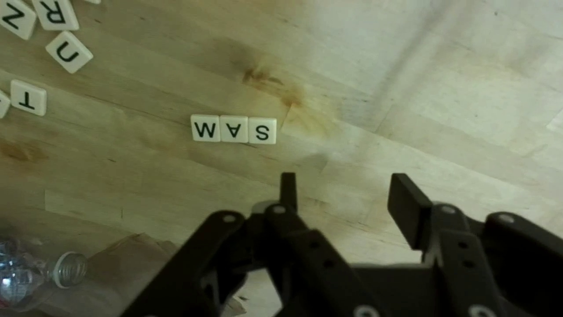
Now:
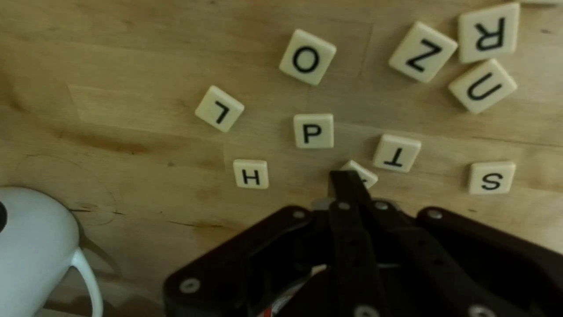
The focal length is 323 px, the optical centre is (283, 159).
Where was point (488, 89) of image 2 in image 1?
[70, 54]
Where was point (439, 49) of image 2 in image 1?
[22, 14]
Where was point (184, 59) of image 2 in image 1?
out of view
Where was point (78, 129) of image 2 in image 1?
out of view
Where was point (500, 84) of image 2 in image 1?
[77, 52]
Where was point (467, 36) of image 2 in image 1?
[38, 9]
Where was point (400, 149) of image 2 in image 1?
[27, 93]
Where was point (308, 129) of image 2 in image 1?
out of view
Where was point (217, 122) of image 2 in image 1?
out of view
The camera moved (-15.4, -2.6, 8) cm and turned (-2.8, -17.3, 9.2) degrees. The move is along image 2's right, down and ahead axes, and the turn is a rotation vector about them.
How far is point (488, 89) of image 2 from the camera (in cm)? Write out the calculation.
Match in image 1: (70, 54)
Lens distortion: small
Corrected for the turn = (70, 54) rotated by (2.8, 17.3, -9.2) degrees = (175, 76)
Parallax in x = 175 - 488 = -313 px
Pixels from centre = 175 - 283 = -108 px
Depth = (focal length * move right - pixels from centre * move ahead) / parallax = (323 * (-15.4) - (-108) * 8) / (-313) = (-4974.2 - (-864)) / (-313) = -4110.2 / (-313) = 13.1 cm
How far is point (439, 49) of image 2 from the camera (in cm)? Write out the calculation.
Match in image 1: (22, 14)
Lens distortion: small
Corrected for the turn = (22, 14) rotated by (2.8, 17.3, -9.2) degrees = (135, 52)
Parallax in x = 135 - 439 = -304 px
Pixels from centre = 135 - 283 = -148 px
Depth = (focal length * move right - pixels from centre * move ahead) / parallax = (323 * (-15.4) - (-148) * 8) / (-304) = (-4974.2 - (-1184)) / (-304) = -3790.2 / (-304) = 12.5 cm
